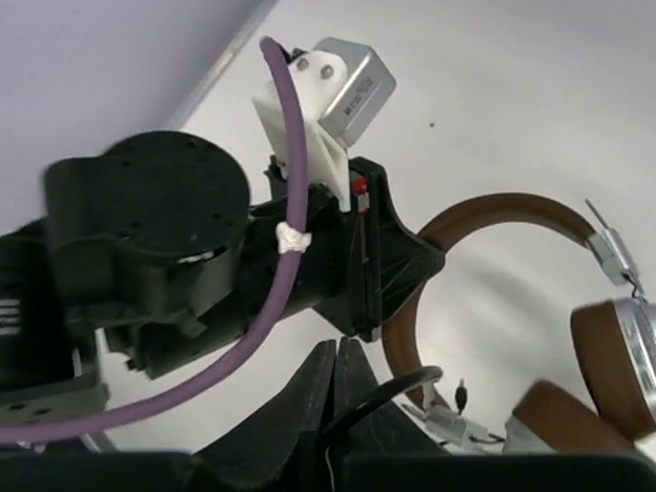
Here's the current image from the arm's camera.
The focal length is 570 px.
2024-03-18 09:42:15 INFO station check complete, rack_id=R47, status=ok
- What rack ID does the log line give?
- The rack ID is R47.
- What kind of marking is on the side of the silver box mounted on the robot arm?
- Small dark printed text
- Depth of the ear cups seen at <642, 360> from the viewer?
- 9.6 inches
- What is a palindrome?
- A palindrome is a word or phrase that reads the same forwards and backwards.
- For this image, determine the depth of pixel <87, 196>.
- 7.6 inches
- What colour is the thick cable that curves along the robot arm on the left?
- The thick cable is purple.
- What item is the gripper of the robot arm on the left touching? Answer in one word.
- Headphones
- how far away is pixel <283, 22> from the camera in this shot
- 26.5 inches
- How far does the camera sit from pixel <315, 368>?
- 4.6 inches
